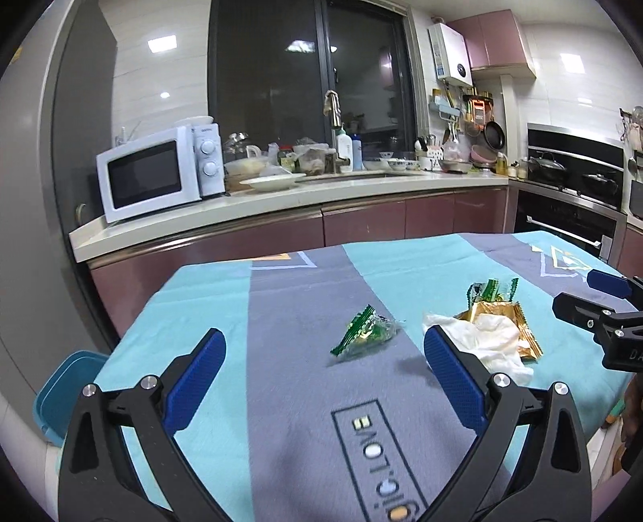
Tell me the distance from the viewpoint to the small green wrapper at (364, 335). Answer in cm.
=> About 24.5 cm.
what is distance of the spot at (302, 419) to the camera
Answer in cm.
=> Maybe 17.0 cm.
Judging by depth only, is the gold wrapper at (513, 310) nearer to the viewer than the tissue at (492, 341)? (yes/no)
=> no
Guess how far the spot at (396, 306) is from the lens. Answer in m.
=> It's 0.303 m away.
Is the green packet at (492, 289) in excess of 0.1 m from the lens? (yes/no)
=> yes
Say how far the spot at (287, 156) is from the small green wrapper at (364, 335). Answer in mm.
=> About 1124 mm.
